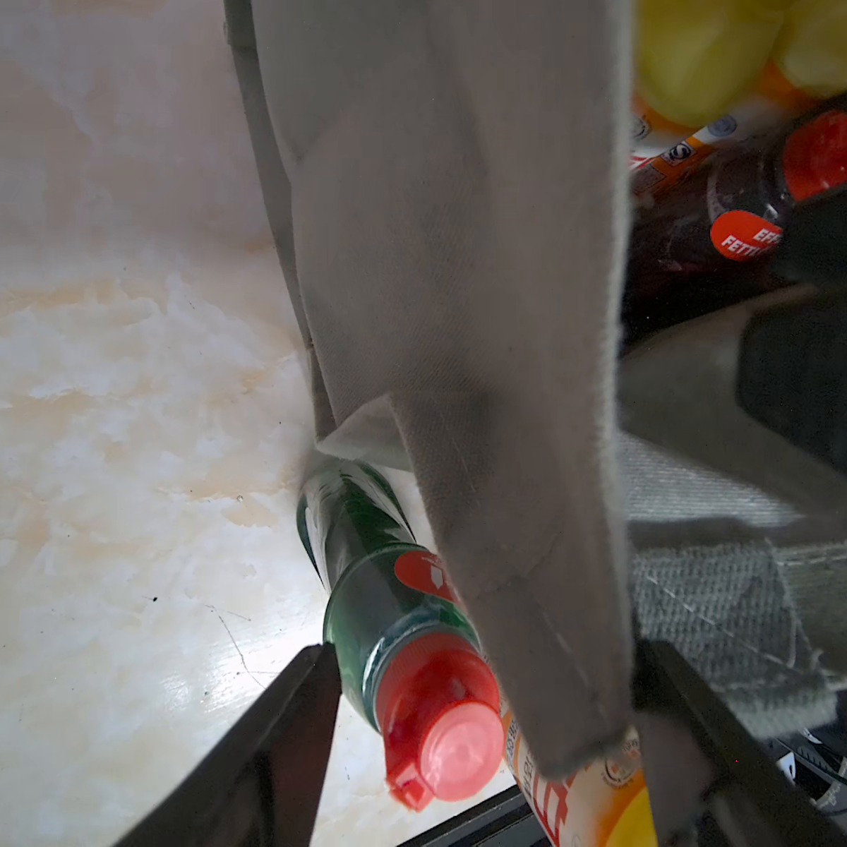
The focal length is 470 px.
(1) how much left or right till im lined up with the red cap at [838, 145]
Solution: 12.7 centimetres to the right
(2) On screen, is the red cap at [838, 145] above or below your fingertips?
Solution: above
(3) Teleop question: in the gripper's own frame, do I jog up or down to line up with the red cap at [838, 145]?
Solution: up
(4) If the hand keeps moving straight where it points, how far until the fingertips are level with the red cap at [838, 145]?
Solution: 12.5 centimetres
